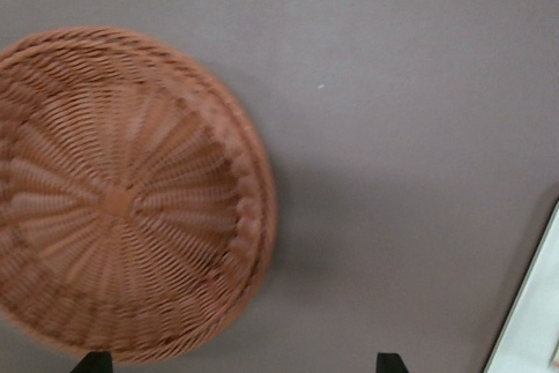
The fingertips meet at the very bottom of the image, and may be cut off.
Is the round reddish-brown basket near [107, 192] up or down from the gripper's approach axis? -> up
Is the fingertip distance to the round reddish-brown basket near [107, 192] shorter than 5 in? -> nope
